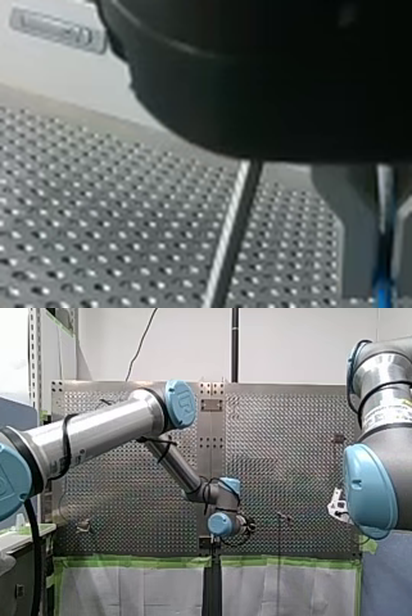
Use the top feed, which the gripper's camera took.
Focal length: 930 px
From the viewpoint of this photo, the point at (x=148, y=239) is 470 mm away.
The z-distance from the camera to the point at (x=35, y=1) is 1179 mm.
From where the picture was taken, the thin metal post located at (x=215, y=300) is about 313 mm away.
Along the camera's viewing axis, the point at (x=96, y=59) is 1184 mm out.
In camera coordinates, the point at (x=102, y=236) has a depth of 457 mm.
